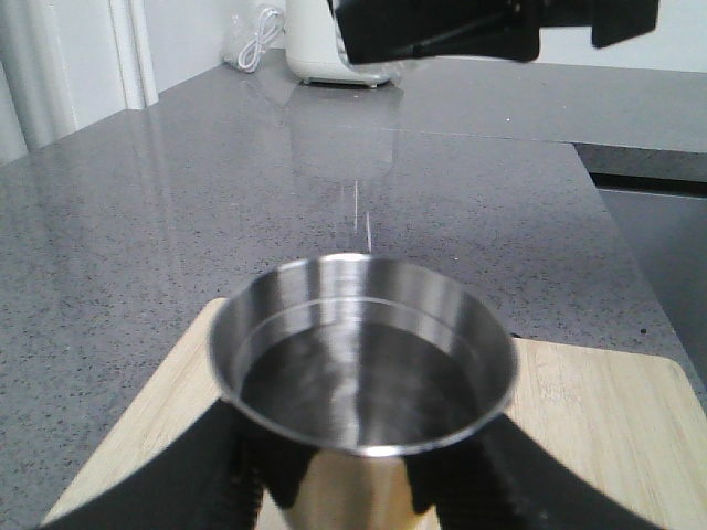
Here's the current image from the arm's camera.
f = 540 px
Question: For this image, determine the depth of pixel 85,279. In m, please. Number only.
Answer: 0.394

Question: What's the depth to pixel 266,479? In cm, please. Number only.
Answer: 8.9

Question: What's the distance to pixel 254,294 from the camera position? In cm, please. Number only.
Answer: 11.3

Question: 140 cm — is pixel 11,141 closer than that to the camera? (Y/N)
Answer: Y

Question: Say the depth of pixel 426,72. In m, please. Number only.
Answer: 1.094

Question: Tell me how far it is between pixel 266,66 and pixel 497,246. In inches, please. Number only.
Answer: 31.0

